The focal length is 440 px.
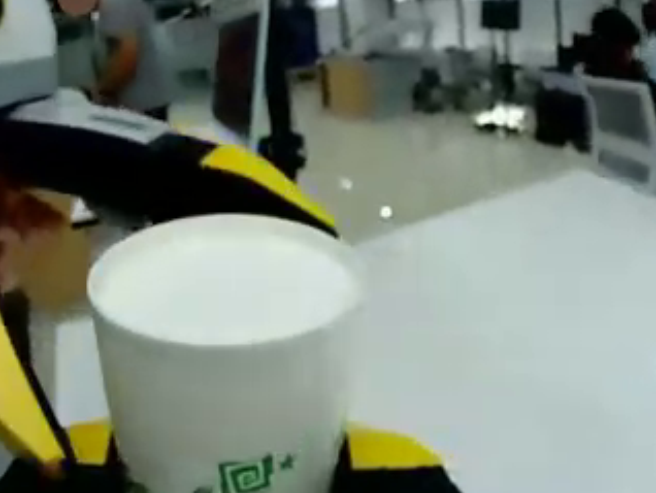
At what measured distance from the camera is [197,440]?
65 mm

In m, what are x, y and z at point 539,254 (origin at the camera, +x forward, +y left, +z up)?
(0.644, -0.343, -0.015)

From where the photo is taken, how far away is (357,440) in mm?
99

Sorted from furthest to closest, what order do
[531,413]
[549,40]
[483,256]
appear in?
[549,40] → [483,256] → [531,413]

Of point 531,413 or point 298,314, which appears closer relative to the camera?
point 298,314

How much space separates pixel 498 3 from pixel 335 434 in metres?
5.021

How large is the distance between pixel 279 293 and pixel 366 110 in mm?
5416

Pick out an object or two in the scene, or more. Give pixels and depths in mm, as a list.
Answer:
- white paper cup (223, 392): 63 mm

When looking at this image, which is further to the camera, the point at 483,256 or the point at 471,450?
the point at 483,256

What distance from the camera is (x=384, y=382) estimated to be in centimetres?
42.5

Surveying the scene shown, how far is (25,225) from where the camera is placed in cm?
14.8

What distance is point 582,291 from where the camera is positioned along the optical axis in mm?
543

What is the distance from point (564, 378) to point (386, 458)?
40.9 centimetres

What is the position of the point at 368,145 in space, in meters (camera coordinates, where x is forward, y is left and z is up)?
(4.372, -0.432, 1.013)

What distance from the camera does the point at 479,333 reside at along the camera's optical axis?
1.595 ft

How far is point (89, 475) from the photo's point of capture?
0.070 meters

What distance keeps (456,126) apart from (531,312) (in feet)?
15.717

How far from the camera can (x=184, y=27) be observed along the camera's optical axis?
5495 millimetres
